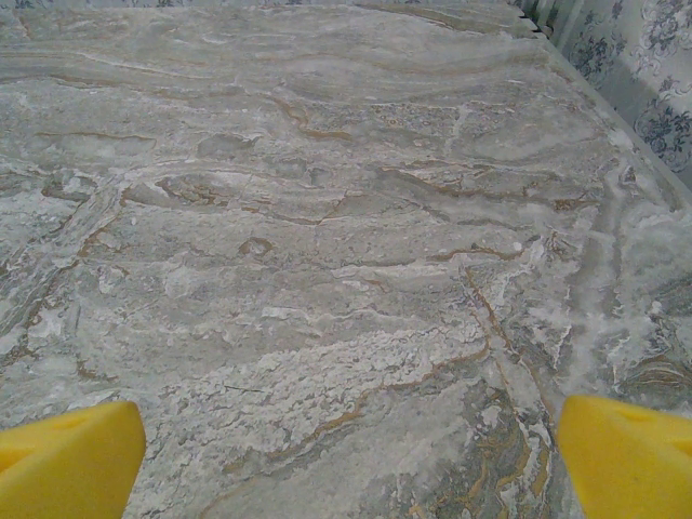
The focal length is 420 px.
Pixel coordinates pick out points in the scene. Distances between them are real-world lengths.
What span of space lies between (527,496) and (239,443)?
0.317 ft

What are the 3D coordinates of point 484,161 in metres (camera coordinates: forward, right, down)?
(0.242, 0.079, -0.056)

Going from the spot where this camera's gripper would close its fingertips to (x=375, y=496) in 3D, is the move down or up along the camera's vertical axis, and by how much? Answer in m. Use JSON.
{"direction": "down", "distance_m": 0.041}

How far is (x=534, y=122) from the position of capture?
269 mm

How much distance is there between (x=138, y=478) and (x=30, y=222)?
0.14 metres

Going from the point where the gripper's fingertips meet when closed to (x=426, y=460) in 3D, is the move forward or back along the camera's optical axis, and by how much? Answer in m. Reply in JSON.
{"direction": "forward", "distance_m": 0.049}

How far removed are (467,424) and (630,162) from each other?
198 mm

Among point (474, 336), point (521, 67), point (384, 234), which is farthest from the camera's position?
point (521, 67)

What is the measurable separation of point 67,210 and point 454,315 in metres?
0.19

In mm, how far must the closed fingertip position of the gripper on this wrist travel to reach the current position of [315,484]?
58

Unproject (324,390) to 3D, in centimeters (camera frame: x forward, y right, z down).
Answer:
(15.5, -0.8, 4.8)

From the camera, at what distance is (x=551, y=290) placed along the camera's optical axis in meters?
0.19

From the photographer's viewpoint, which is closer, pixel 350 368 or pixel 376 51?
pixel 350 368

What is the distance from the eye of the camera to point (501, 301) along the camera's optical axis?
0.18m

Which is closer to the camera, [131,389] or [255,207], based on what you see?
[131,389]

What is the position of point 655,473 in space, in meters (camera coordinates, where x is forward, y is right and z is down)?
(0.067, 0.049, 0.034)

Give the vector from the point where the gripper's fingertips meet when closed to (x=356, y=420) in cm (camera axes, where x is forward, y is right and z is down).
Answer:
(5.6, 0.2, 2.1)

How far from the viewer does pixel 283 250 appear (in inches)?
7.67

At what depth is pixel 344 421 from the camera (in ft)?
0.49

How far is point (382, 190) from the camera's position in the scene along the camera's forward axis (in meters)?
0.22

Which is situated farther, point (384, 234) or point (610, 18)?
point (610, 18)

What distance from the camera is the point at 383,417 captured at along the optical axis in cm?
15.0

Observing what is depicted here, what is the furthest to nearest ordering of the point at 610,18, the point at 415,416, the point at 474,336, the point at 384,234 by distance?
the point at 610,18, the point at 384,234, the point at 474,336, the point at 415,416

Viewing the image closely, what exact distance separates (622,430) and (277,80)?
27.5cm

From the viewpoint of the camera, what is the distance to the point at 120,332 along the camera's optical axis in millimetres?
165

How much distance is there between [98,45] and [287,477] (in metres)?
0.32

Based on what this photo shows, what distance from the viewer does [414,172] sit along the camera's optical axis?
23.3cm
